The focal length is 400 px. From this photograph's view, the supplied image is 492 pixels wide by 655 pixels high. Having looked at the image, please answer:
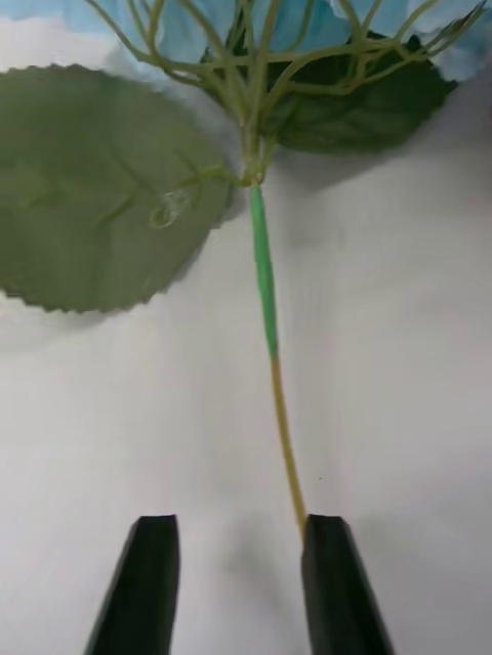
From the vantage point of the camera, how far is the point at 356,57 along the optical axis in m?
0.138

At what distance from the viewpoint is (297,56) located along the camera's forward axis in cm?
14.1

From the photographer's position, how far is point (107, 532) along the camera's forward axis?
0.140m

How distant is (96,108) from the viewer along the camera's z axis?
0.154 meters

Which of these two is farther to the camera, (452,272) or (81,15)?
(81,15)

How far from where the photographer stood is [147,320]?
14.4 cm

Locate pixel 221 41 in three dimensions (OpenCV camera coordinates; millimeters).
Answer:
(-8, -104, 144)

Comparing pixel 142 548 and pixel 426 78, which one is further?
pixel 426 78

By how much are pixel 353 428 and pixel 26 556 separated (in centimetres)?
12.5

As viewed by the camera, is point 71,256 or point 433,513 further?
point 71,256

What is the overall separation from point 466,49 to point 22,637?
25.4cm

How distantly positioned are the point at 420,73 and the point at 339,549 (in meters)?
0.150

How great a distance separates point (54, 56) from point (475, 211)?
6.62 inches

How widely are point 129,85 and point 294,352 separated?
12.0cm

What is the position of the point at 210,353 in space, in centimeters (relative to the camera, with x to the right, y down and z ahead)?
(-1.1, 0.9, 14.0)

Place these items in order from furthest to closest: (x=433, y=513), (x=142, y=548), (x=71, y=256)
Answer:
(x=71, y=256), (x=433, y=513), (x=142, y=548)

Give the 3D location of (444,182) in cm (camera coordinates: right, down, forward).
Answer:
(6.7, -4.9, 13.3)

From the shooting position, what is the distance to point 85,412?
144 mm

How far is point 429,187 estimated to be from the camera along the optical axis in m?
0.134

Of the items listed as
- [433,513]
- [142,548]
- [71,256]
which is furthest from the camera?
[71,256]

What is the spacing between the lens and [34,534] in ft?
0.471

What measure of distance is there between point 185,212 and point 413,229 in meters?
0.078

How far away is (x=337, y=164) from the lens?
0.451 feet
